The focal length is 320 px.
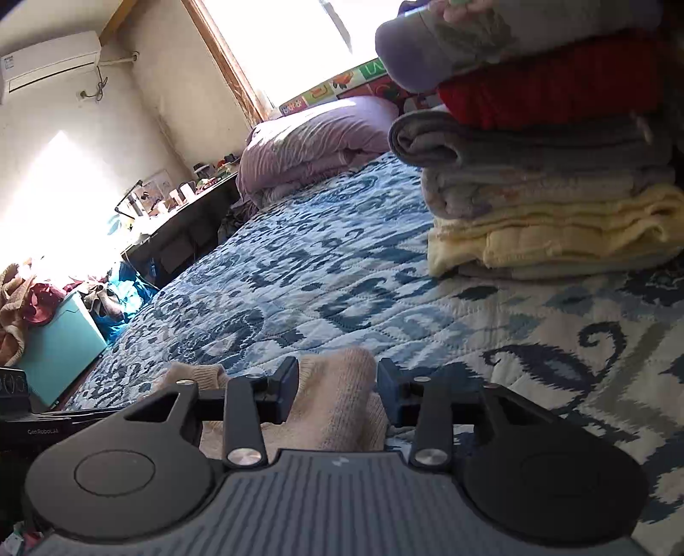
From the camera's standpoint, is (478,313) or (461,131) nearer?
(461,131)

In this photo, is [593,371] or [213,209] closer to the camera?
[593,371]

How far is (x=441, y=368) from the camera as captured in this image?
22.2cm

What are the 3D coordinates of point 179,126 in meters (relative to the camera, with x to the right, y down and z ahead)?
(-1.137, -1.169, 1.863)

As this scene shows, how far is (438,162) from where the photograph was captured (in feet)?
0.792

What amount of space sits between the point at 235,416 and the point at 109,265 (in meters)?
1.531

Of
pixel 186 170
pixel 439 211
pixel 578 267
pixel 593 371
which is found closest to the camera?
pixel 593 371

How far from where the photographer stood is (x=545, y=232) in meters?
0.218

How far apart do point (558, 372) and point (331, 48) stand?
1782mm

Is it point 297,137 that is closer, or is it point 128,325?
point 128,325

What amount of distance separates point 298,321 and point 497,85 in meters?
0.310

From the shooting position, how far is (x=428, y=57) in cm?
16.3

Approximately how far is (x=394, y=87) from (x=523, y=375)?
5.096 ft

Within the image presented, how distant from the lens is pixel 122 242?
1400 millimetres

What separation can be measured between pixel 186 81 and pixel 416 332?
88.46 inches

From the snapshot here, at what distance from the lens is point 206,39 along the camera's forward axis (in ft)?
4.582

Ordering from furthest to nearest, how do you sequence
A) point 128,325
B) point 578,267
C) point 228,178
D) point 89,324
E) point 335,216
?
1. point 228,178
2. point 89,324
3. point 128,325
4. point 335,216
5. point 578,267

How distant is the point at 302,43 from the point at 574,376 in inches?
73.90

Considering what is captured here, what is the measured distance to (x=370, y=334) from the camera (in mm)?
293

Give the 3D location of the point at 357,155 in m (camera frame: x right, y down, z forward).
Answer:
(0.071, -0.487, 1.085)

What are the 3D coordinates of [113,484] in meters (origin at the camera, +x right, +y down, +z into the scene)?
(-0.041, 0.036, 0.039)

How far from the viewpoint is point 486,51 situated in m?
0.142

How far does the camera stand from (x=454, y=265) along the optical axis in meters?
0.295
